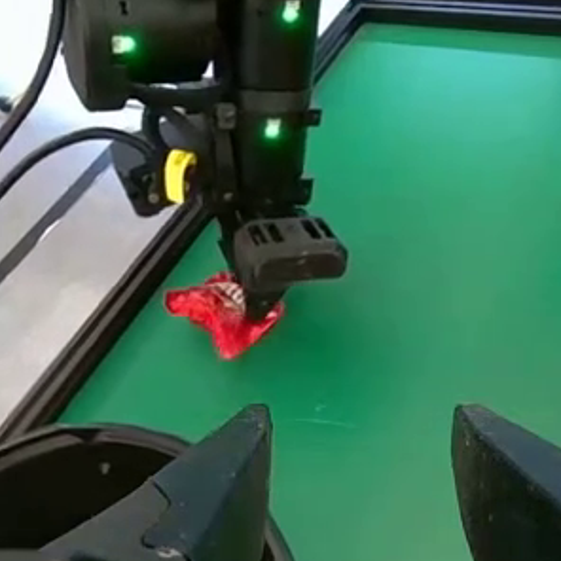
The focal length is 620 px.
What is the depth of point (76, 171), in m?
2.129
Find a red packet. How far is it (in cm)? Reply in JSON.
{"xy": [211, 304], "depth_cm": 41.3}
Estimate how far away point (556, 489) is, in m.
0.072
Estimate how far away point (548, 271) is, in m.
0.412
